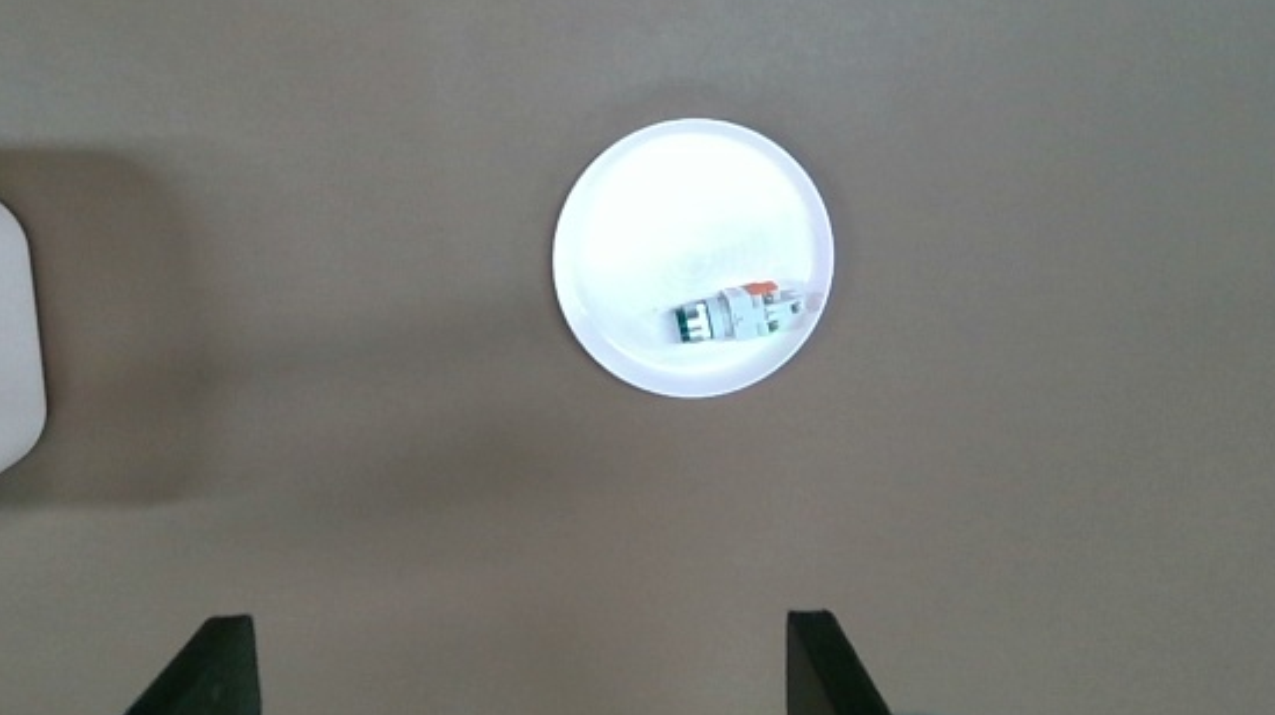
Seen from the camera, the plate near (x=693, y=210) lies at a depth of 602 mm.
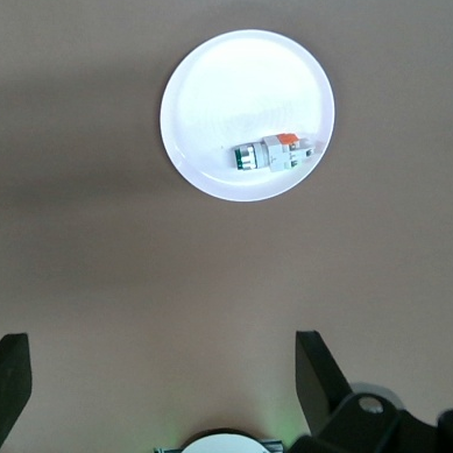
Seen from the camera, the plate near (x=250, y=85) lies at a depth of 479 mm.
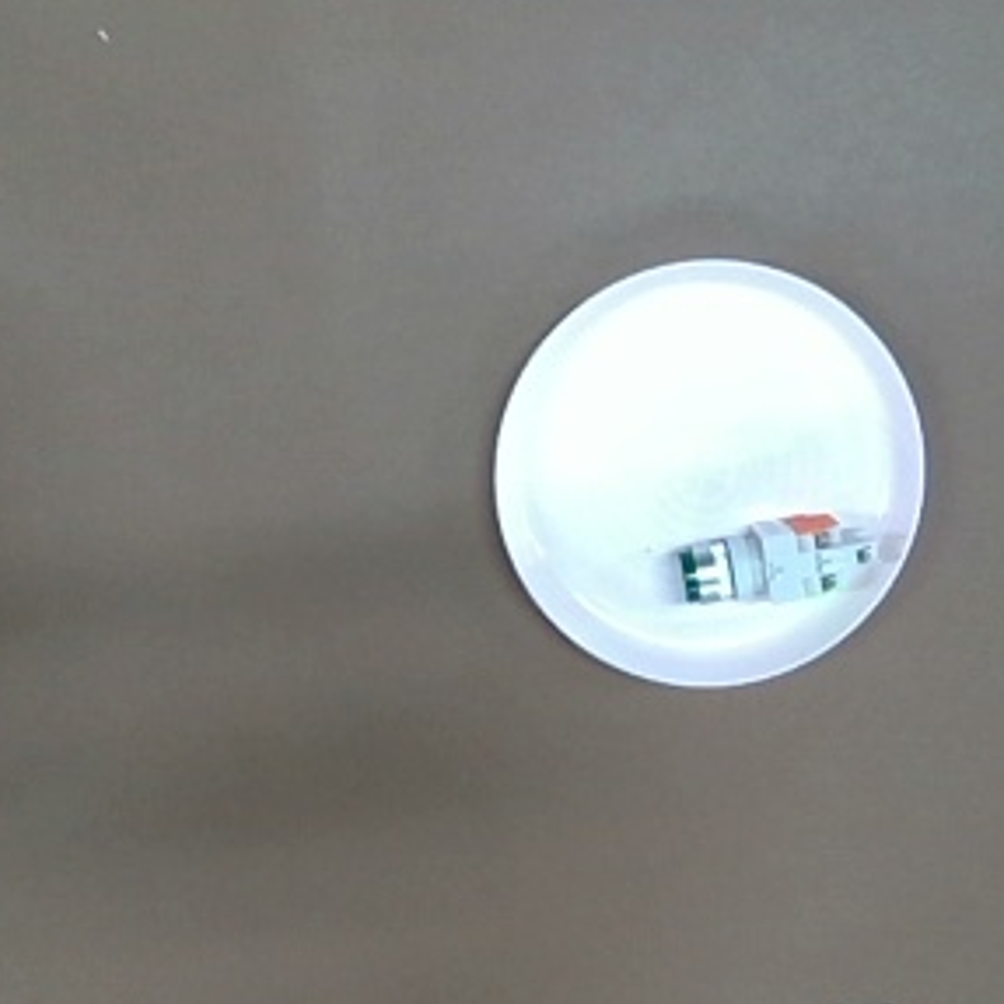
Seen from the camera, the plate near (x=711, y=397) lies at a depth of 592 mm.
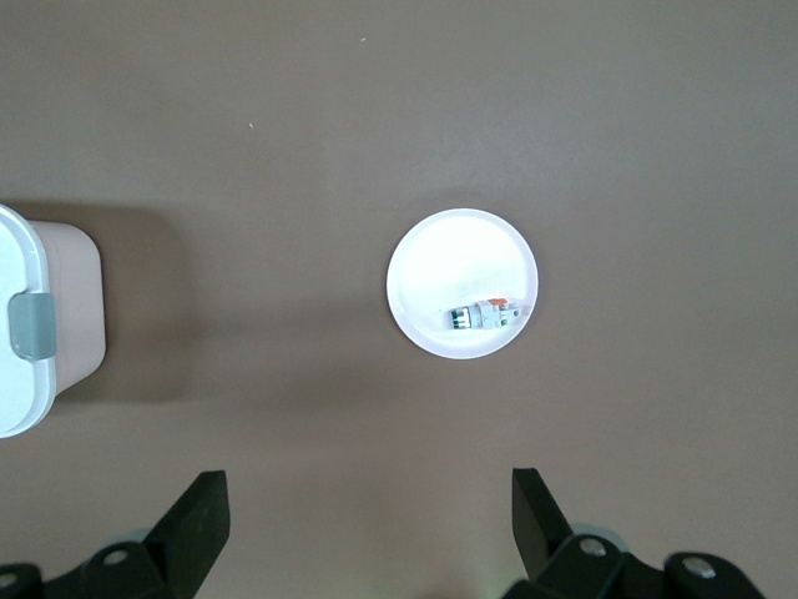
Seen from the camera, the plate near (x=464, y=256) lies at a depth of 599 mm.
